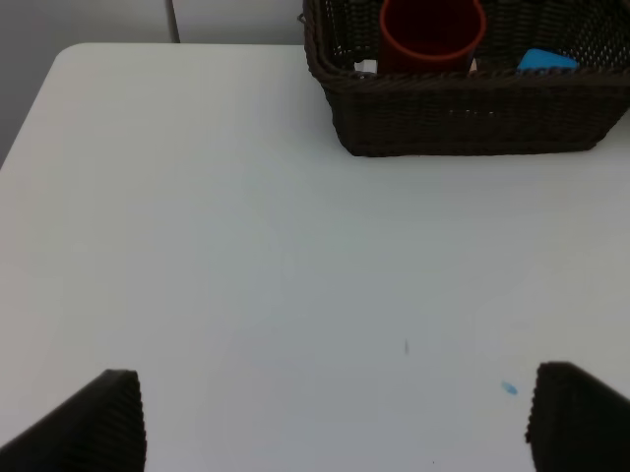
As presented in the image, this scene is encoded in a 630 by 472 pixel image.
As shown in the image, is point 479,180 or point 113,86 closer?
point 479,180

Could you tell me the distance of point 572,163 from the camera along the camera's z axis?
0.548m

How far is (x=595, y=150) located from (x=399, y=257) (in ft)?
0.752

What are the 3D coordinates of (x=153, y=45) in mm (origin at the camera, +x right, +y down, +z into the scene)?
(-176, -206, 661)

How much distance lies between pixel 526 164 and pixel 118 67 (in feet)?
1.385

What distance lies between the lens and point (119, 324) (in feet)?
1.424

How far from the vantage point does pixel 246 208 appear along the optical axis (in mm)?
508

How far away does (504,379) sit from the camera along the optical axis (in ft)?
1.347

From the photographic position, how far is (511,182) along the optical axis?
1.743 ft

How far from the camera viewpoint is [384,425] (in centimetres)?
38.9

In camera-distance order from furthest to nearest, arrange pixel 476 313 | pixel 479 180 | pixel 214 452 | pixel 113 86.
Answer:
pixel 113 86 > pixel 479 180 > pixel 476 313 > pixel 214 452

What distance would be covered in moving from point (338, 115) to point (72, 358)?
28.0 centimetres

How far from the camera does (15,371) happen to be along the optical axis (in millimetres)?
409

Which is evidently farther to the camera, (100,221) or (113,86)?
(113,86)

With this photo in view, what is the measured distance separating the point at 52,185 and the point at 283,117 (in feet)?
0.715

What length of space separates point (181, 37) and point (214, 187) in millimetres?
273

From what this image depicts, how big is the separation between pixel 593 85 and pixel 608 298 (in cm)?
16.4

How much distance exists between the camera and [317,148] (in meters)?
0.558

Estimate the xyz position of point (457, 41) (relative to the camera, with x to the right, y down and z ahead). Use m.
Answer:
(0.125, -0.167, 0.526)

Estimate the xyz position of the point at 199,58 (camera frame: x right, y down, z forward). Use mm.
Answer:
(-123, -188, 647)

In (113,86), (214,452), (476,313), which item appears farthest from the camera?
(113,86)

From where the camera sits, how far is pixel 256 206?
1.672 ft
